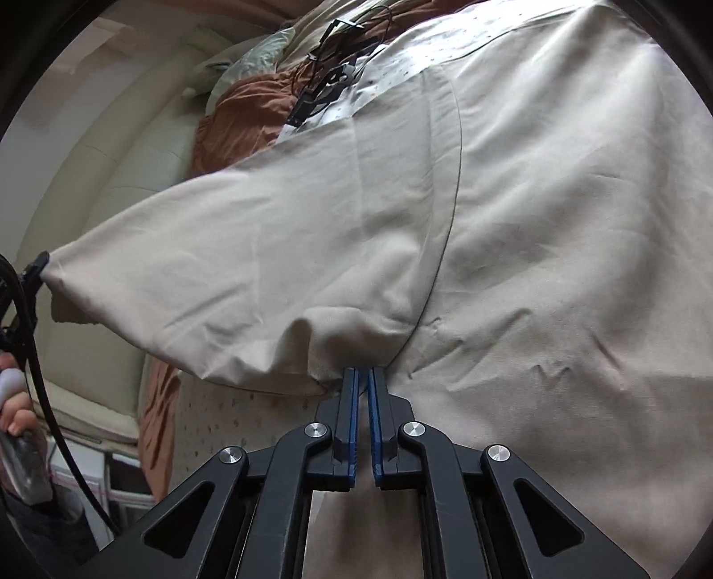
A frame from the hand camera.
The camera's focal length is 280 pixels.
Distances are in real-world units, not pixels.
Straight-line distance, point (x=160, y=420) to point (x=194, y=105)?
=> Estimated: 105.7 cm.
Straight-line distance, point (x=427, y=215) to point (x=549, y=348)?
=> Estimated: 8.6 cm.
Straight-line distance, point (x=508, y=104) to point (x=577, y=297)?
=> Estimated: 12.2 cm.
Of the two, point (x=549, y=348) and point (x=194, y=105), which one is farther back?
=> Point (x=194, y=105), by depth.
